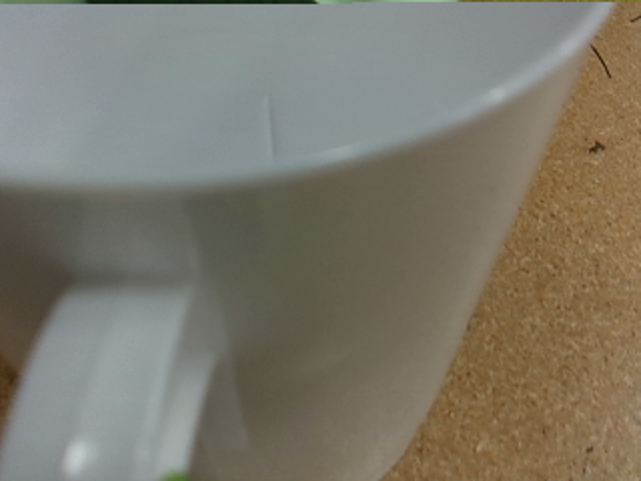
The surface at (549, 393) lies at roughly 7.5 in from the camera.
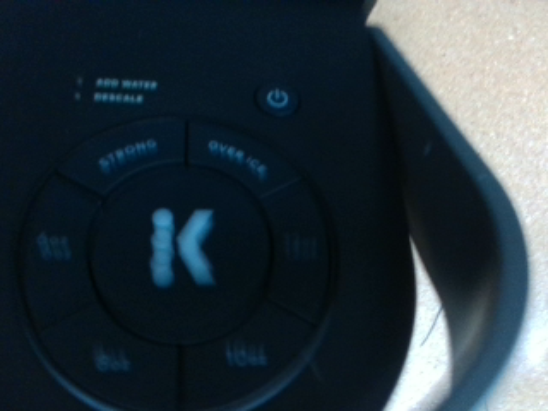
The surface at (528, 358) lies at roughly 18.1 in from the camera.
